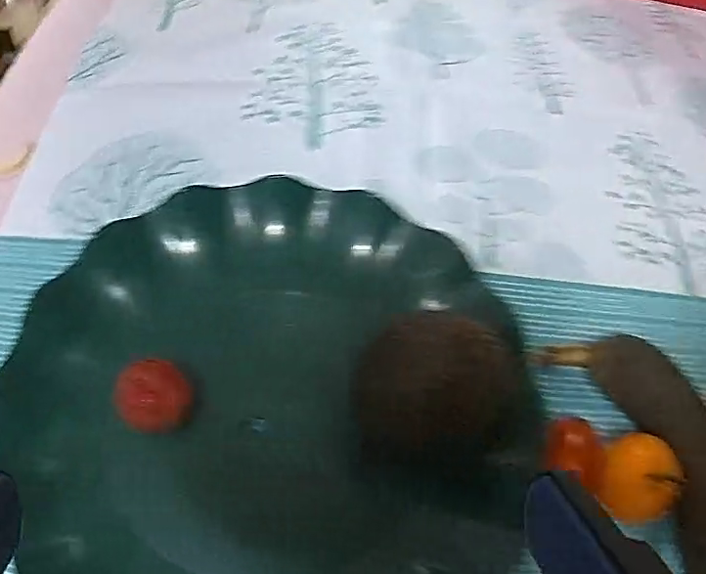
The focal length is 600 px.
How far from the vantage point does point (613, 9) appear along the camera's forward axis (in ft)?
1.505

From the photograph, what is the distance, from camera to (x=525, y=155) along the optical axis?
35.3cm

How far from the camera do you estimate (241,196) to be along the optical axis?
29.2 centimetres

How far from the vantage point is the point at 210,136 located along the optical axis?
13.60 inches

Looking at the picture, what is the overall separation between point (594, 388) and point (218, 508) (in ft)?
0.607

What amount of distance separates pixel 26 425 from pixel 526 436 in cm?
21.4

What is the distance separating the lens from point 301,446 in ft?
0.817

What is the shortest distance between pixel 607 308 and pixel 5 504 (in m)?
0.291

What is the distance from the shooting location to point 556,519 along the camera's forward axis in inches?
3.95

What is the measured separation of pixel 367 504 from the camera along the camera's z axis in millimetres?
239

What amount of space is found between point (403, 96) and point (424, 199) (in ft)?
0.283

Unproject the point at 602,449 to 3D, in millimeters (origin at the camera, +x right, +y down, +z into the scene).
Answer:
(110, 68, 239)

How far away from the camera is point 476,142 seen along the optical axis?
1.164 ft

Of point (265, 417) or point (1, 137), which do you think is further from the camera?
point (1, 137)

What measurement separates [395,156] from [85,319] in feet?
0.634

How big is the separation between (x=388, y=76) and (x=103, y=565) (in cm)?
32.9

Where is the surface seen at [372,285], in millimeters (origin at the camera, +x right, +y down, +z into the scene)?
(9, -1, 287)

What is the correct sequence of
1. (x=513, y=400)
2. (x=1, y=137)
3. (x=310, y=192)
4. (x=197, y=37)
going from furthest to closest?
(x=197, y=37) > (x=1, y=137) > (x=310, y=192) > (x=513, y=400)

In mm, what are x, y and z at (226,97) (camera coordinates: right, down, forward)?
(-78, -121, 364)

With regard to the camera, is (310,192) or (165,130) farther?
(165,130)

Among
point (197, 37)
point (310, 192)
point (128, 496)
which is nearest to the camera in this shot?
point (128, 496)

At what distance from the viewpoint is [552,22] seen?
435 millimetres

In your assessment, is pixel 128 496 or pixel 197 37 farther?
pixel 197 37
